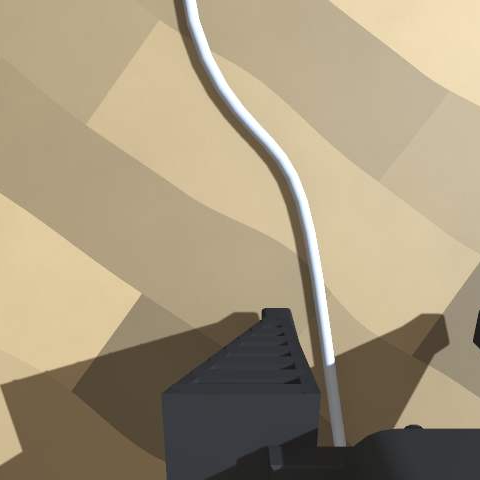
Input: The point at [219, 230] sits on which side of the fingers, left or right? Answer in a sentence.
Output: It's left for the point at [219, 230].
Input: How far laterally do the gripper fingers have to travel to be aligned with the point at [6, 103] in cm? Tell me briefly.
Output: Maybe 13.4 cm to the left.
Input: In the gripper frame, how far must I translate up or down so I'm aligned with the point at [219, 230] in cm? Tell me briefly.
Output: Approximately 3.1 cm up.
Input: Suppose you drive the end effector forward by 5 cm. Would you still come up short of the point at [6, 103]?
Output: no
